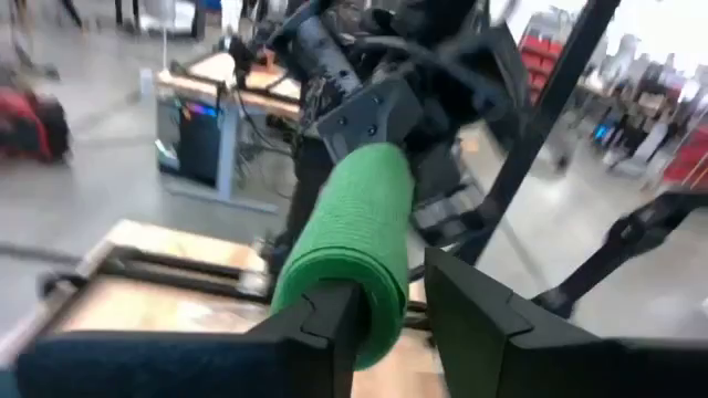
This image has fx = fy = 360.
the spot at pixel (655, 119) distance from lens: 14.2ft
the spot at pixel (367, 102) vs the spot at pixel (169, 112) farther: the spot at pixel (169, 112)
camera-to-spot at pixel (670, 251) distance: 11.4ft
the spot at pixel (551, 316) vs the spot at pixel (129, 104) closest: the spot at pixel (551, 316)
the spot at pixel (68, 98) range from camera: 9.8ft
